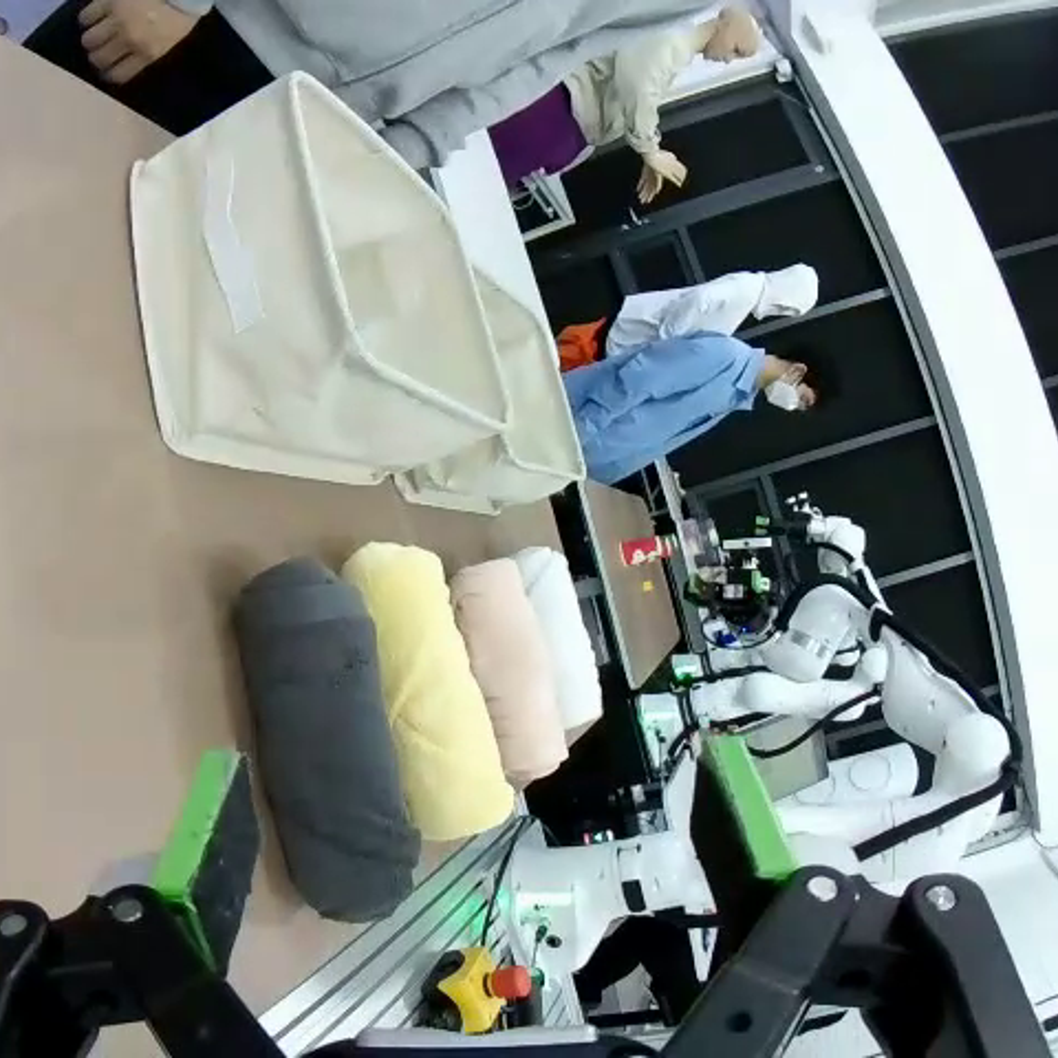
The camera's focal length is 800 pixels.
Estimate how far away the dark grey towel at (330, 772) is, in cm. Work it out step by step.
True span ~ 20.7 cm
Edges: (285, 564), (363, 919)
Apparent span = sqrt((363 - 285)**2 + (919 - 564)**2) = 363 px
Depth = focal length * true span / apparent span = 800 * 20.7 / 363 = 45.6 cm
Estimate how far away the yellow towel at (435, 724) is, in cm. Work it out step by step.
True span ~ 21.8 cm
Edges: (379, 543), (470, 833)
Apparent span = sqrt((470 - 379)**2 + (833 - 543)**2) = 304 px
Depth = focal length * true span / apparent span = 800 * 21.8 / 304 = 57.4 cm
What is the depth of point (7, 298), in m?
0.350
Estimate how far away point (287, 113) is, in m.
0.431
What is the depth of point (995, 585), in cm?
342.5
